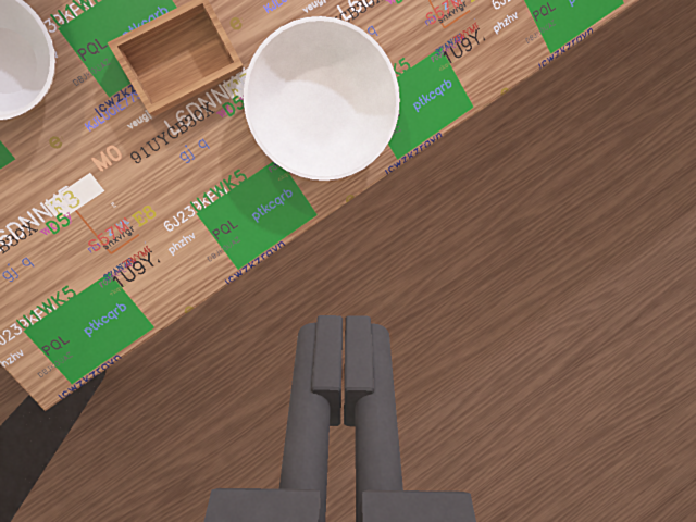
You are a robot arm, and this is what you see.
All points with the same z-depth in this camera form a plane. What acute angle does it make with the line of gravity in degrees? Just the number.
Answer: 75
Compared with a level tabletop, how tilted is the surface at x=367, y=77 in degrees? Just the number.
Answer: 42
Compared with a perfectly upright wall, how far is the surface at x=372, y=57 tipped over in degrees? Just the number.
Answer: 30
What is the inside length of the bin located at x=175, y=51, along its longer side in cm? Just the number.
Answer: 7.2
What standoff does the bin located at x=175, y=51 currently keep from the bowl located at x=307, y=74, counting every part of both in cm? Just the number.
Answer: 0.7
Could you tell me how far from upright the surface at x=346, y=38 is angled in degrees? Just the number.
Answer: 33
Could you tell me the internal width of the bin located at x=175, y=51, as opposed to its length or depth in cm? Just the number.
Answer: 4.7
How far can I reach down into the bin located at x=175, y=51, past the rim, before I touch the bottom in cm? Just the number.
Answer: 2.2
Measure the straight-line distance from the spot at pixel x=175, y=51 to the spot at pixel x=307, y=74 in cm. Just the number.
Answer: 10.7
